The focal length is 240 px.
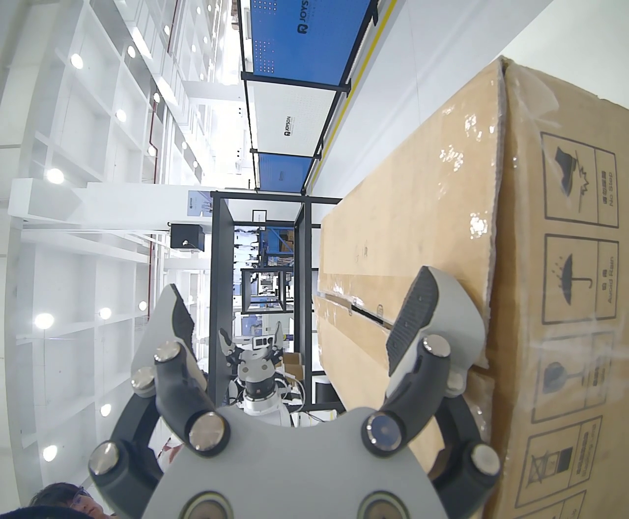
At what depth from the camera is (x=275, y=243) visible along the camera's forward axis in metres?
3.183

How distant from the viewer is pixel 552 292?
0.080m

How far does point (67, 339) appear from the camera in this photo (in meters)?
2.895

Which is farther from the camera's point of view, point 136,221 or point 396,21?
point 136,221

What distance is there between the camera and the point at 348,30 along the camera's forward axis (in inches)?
61.25

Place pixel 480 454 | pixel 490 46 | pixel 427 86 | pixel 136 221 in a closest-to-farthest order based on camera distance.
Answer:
pixel 480 454, pixel 490 46, pixel 427 86, pixel 136 221

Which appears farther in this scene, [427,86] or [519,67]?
[427,86]

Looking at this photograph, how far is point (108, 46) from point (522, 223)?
512.9cm

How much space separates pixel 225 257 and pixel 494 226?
2.985 ft

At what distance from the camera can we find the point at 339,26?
5.039 ft

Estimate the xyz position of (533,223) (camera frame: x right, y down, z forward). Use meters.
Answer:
(0.078, -0.013, 0.079)

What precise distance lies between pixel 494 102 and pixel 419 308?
3.15 inches

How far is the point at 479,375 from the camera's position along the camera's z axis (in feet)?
0.279

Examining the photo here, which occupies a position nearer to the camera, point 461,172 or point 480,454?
point 480,454

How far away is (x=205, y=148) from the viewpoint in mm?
5172

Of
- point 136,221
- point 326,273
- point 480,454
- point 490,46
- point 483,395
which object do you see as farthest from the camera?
point 136,221

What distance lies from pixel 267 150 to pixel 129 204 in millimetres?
2233

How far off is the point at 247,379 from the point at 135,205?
3.914m

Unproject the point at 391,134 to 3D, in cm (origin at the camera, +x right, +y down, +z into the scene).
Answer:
(48.7, -75.9, 140.8)

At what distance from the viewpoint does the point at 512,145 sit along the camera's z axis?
0.254 feet

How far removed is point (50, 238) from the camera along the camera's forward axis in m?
2.706

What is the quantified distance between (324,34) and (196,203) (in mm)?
2832

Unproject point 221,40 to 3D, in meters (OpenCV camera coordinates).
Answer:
(-1.952, -4.772, 4.757)
